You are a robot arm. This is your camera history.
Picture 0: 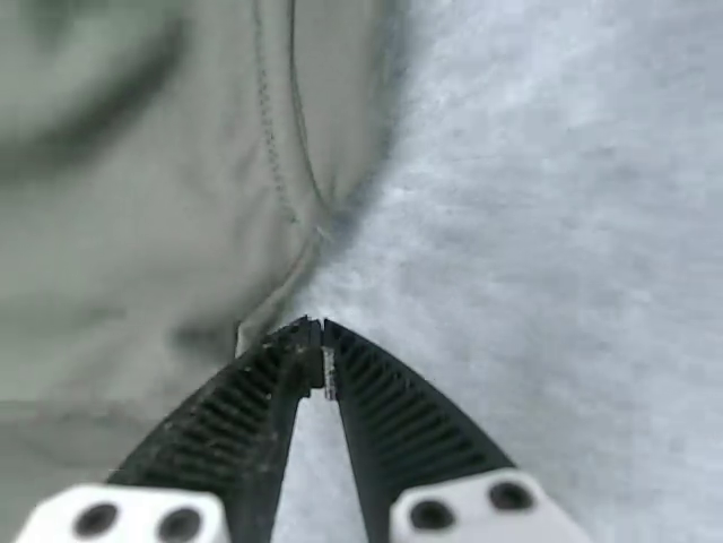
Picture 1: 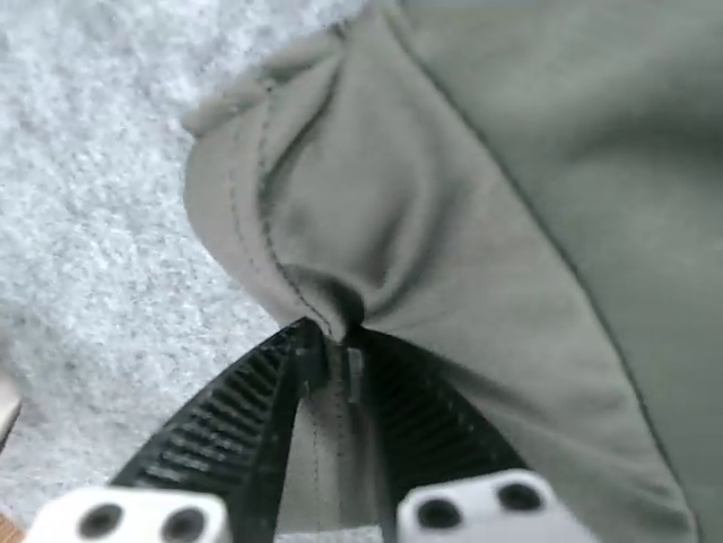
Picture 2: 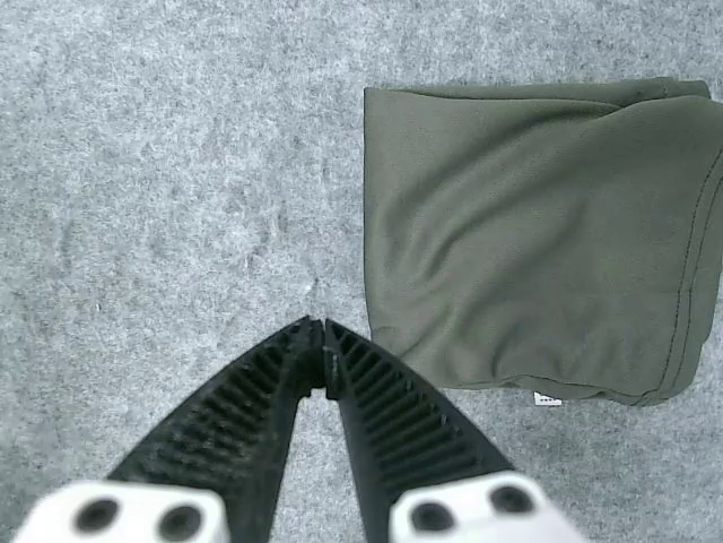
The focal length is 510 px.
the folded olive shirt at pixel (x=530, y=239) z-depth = 25 centimeters
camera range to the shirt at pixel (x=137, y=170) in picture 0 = 13 centimeters
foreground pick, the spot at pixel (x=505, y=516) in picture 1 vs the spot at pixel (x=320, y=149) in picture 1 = the spot at pixel (x=505, y=516) in picture 1
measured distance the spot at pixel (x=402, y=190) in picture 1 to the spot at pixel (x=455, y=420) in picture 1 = 4 centimeters
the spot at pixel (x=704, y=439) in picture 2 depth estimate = 28 centimeters
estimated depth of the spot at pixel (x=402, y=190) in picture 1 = 10 centimeters
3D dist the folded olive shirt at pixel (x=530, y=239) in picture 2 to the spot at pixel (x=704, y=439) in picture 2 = 16 centimeters
